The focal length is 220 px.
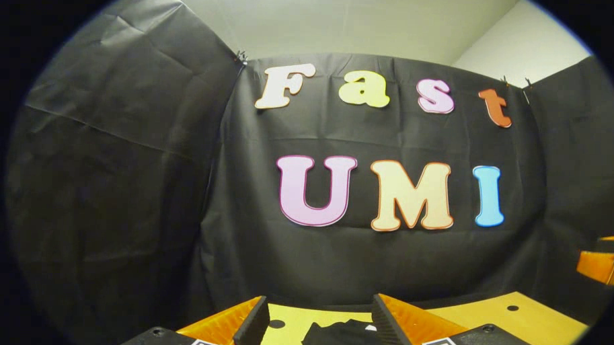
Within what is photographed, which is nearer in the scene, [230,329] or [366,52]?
[230,329]

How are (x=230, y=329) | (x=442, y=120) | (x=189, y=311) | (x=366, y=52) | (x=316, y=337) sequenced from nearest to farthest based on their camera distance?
(x=230, y=329), (x=316, y=337), (x=189, y=311), (x=442, y=120), (x=366, y=52)

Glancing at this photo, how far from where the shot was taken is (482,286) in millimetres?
516

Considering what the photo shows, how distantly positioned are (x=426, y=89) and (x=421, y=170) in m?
0.476

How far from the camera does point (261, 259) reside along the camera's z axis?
2.409 feet

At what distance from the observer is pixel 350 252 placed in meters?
0.677

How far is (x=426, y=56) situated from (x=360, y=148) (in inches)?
30.76

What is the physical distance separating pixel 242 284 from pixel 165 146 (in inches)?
26.35

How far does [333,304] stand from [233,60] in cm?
143.0

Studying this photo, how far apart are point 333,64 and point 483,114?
2.591ft

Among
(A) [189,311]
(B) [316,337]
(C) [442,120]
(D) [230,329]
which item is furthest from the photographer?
(C) [442,120]

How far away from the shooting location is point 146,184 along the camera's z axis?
20.54 inches

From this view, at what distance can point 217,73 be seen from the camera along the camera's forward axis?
0.884m

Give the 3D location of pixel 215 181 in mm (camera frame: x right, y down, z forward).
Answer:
(-396, 35, 863)

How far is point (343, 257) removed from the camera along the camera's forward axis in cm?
67.7

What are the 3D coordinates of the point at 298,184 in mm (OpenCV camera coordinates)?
(-33, 50, 785)

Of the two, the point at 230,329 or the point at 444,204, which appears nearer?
the point at 230,329

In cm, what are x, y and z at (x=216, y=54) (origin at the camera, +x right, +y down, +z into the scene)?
(-45.9, -68.5, 84.2)

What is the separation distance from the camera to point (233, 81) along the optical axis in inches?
40.84

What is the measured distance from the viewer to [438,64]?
33.39 inches

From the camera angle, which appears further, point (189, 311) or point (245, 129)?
point (245, 129)

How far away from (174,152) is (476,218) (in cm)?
115.2

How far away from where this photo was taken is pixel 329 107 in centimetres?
87.0
